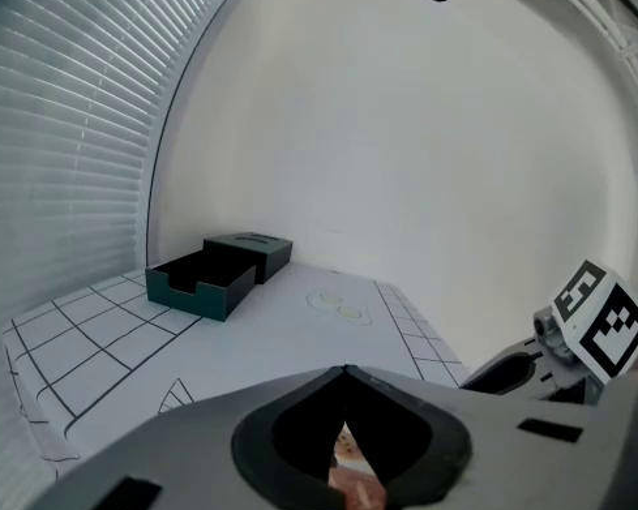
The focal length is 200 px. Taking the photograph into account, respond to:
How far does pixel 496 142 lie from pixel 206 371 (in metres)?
0.896

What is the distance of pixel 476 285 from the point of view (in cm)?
55.2

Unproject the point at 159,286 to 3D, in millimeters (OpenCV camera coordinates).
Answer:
(-210, 36, 222)

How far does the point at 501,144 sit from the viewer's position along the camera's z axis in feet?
1.517

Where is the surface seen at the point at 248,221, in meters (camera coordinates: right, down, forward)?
(-0.208, -0.102, 0.571)

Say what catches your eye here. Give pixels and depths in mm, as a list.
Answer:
- dark open box [213, 273]: 369 mm

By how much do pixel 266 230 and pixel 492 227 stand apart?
2.386ft

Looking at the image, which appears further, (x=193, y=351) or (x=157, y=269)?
(x=157, y=269)

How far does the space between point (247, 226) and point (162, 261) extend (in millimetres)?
259

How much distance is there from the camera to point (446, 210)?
52.3cm

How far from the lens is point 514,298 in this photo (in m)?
0.549

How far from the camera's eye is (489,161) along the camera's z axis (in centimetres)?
47.9

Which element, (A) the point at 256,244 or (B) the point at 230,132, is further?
(B) the point at 230,132

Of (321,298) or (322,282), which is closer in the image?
(321,298)

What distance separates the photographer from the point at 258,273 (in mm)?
370

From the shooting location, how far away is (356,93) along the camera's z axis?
0.484 metres

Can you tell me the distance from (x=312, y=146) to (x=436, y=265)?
512 mm

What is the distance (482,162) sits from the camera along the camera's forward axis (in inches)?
19.05
